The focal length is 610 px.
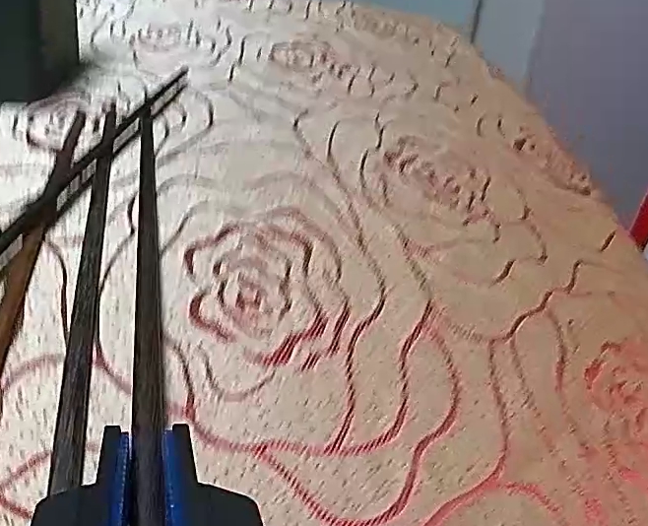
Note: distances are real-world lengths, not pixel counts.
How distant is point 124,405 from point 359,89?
0.862ft

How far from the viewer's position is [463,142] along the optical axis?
0.33 metres

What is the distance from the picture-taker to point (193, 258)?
0.20 meters

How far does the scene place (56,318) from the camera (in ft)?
0.56

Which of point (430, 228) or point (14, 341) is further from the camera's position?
point (430, 228)

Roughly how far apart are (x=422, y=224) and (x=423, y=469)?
0.389 feet

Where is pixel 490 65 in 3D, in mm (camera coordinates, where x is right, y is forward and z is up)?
(142, 462, 156)

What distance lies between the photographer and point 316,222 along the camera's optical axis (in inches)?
9.27

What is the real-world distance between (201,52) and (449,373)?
0.28 metres

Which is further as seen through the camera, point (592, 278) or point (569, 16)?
point (569, 16)

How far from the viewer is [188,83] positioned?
326 mm

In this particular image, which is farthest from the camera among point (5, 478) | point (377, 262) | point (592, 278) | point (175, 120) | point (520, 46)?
point (520, 46)

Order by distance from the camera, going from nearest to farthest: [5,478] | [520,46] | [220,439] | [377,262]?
1. [5,478]
2. [220,439]
3. [377,262]
4. [520,46]

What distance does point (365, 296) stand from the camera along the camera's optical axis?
20.6 cm

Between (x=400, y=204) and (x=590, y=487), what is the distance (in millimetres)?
141

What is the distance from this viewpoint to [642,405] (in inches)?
7.58

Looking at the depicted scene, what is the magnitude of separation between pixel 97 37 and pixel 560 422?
1.173 feet

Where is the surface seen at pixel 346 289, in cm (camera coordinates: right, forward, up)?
(0.8, 20.7, -0.9)

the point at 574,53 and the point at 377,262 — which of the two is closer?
the point at 377,262

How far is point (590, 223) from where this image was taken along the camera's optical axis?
28.6 centimetres

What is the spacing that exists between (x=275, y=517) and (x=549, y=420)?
0.09 metres

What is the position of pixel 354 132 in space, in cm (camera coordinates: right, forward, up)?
(1.7, 30.6, 6.6)

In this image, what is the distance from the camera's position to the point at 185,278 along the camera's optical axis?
195 mm
